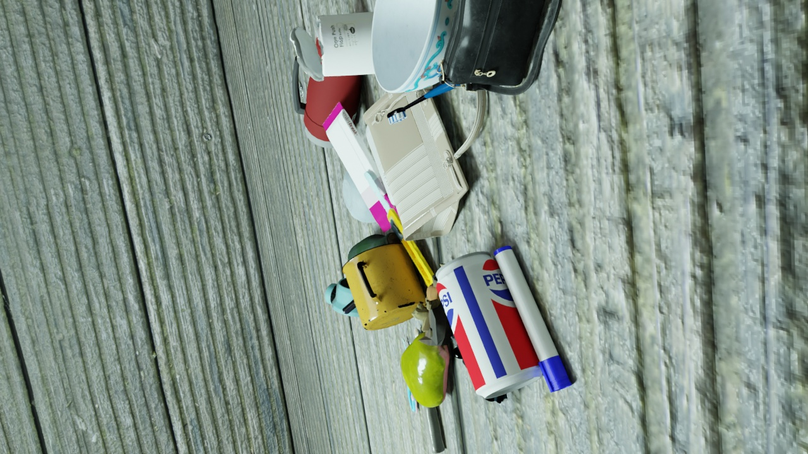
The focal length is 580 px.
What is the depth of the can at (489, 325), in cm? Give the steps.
Edges: (456, 258), (513, 390)
Actual span ≈ 14.4 cm
Span in pixels = √((513 − 456)² + (390 − 258)²) = 144 px
Distance = focal length × actual span ÷ span in pixels = 580 × 14.4 ÷ 144 = 58.0 cm
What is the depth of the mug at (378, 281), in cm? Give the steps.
Edges: (371, 248), (398, 324)
Actual span ≈ 11.2 cm
Span in pixels = √((398 − 371)² + (324 − 248)²) = 81 px
Distance = focal length × actual span ÷ span in pixels = 580 × 11.2 ÷ 81 = 80.2 cm
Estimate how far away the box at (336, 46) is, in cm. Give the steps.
Edges: (290, 40), (372, 40)
Actual span ≈ 10.4 cm
Span in pixels = 372 − 290 = 82 px
Distance = focal length × actual span ÷ span in pixels = 580 × 10.4 ÷ 82 = 73.6 cm
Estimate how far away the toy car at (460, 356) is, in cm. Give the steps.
Edges: (451, 349), (503, 401)
Actual span ≈ 8.2 cm
Span in pixels = √((503 − 451)² + (401 − 349)²) = 74 px
Distance = focal length × actual span ÷ span in pixels = 580 × 8.2 ÷ 74 = 64.3 cm
